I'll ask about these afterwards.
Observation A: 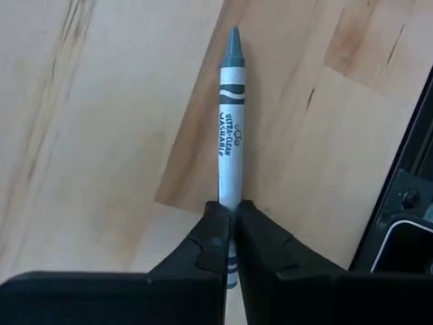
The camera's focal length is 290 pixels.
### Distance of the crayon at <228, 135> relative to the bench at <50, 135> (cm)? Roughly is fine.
About 5 centimetres.

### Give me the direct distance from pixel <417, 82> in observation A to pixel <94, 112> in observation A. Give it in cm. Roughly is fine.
About 10 centimetres.

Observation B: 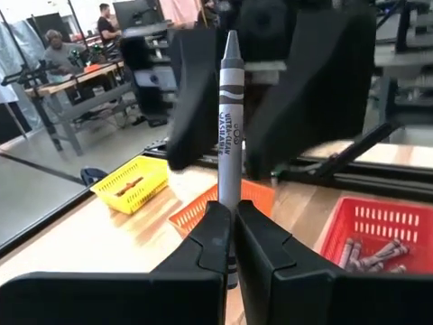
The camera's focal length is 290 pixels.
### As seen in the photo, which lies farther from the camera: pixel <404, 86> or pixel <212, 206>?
Pixel <404, 86>.

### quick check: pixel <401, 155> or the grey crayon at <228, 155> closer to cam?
The grey crayon at <228, 155>.

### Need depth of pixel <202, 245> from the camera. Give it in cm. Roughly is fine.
About 7 centimetres.

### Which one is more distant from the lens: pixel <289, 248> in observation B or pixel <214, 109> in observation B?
Pixel <214, 109> in observation B.

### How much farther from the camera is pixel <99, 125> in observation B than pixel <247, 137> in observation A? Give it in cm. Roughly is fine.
418 centimetres.

